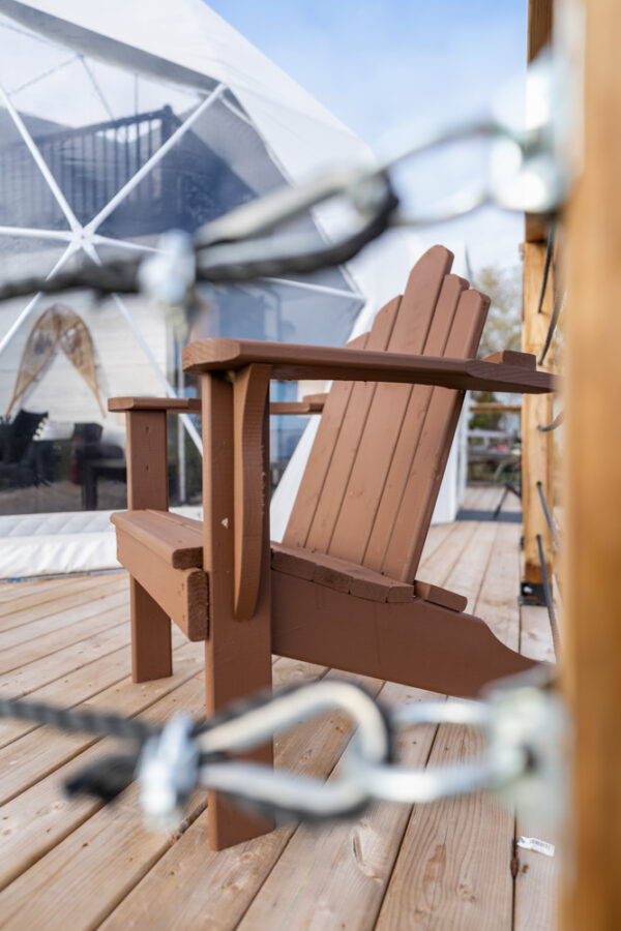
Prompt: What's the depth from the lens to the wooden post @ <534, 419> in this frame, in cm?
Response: Seen from the camera, the wooden post @ <534, 419> lies at a depth of 199.5 cm.

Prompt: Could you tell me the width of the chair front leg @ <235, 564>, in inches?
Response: The physical width of the chair front leg @ <235, 564> comes out to 2.9 in.

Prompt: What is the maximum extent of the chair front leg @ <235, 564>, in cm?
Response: The real-world length of the chair front leg @ <235, 564> comes to approximately 55.2 cm.

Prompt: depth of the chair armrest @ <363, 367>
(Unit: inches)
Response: The distance from the camera to the chair armrest @ <363, 367> is 34.3 in.

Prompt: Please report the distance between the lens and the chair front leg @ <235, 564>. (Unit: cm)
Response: Relative to the camera, the chair front leg @ <235, 564> sits at a depth of 90.9 cm.

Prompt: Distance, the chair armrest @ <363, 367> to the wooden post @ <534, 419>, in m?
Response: The actual distance between the chair armrest @ <363, 367> and the wooden post @ <534, 419> is close to 1.237 m.

